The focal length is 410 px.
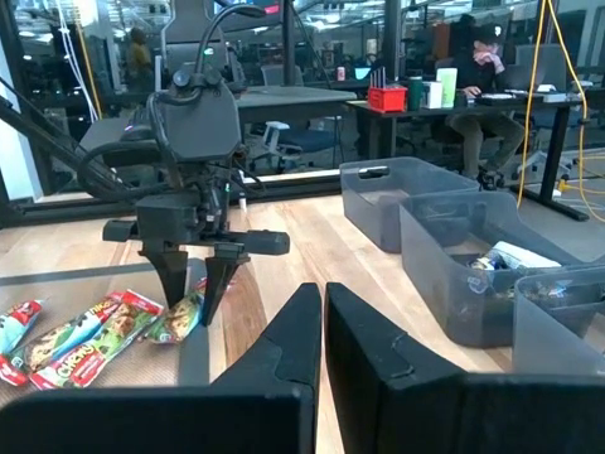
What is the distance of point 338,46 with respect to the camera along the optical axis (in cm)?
348.7

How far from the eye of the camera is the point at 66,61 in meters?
3.253

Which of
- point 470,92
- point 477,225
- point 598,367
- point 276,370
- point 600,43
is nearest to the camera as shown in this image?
point 276,370

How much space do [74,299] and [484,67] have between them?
3.172 metres

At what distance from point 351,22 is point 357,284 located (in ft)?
11.434

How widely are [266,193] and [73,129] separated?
3383mm

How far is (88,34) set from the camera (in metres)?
3.200

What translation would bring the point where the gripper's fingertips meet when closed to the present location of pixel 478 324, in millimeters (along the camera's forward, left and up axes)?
(247, -145, -65)

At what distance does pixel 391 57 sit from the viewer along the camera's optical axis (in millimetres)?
3315

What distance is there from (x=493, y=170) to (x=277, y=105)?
2.821 m

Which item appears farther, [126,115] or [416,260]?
[126,115]

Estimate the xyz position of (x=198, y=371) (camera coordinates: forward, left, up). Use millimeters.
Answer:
(343, 89, -123)

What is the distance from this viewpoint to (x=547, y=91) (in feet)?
9.526

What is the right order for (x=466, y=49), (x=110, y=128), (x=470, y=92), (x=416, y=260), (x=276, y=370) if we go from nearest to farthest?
(x=276, y=370)
(x=416, y=260)
(x=110, y=128)
(x=470, y=92)
(x=466, y=49)

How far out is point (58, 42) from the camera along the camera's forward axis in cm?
319.6

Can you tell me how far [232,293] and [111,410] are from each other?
0.439m

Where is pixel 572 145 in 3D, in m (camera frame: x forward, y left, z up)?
(3.642, -2.338, 0.705)

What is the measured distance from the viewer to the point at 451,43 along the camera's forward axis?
3.261m

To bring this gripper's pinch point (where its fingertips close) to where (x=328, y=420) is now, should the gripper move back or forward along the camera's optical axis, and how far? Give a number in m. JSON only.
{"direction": "forward", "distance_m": 0.183}

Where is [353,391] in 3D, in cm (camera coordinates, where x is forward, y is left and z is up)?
(7.4, -0.9, -3.0)

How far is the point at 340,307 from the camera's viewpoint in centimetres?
8.7

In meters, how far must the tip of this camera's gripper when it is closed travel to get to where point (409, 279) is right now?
0.393

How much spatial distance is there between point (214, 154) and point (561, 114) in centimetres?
343.1

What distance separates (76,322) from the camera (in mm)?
387

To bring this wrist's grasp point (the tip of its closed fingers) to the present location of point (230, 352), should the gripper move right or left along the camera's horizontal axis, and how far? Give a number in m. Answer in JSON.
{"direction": "left", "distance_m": 0.071}

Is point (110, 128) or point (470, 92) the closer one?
point (110, 128)

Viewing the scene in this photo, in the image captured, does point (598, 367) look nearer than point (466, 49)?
Yes
